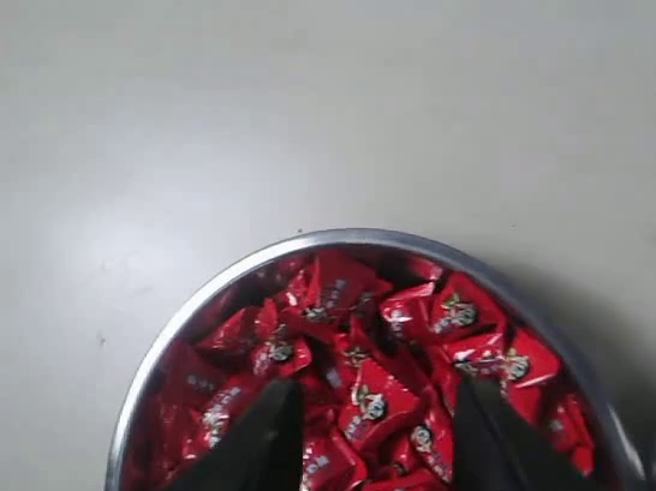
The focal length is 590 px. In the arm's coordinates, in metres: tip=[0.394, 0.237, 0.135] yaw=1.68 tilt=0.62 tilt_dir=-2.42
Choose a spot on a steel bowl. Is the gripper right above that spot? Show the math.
Steel bowl: at (198, 315)
Going straight down, the gripper lands at: (508, 382)
Error right in the picture ≈ -0.141 m
Error up in the picture ≈ 0.029 m
Picture right, in the arm's axes = (cos(yaw), sin(yaw)) = (cos(1.68), sin(1.68)) = (-0.109, 0.994)
Picture up, in the arm's axes = (-sin(yaw), cos(yaw)) = (-0.994, -0.109)
Move = error right × picture right + error up × picture up = -0.141 × (-0.109, 0.994) + 0.029 × (-0.994, -0.109) = (-0.013, -0.143) m
Target = tip + move = (0.394, 0.237) + (-0.013, -0.143) = (0.381, 0.094) m
Distance to move = √((-0.013)² + (-0.143)²) = 0.144 m
Lined up (within 0.02 m)? 0.144 ≥ 0.02, so no
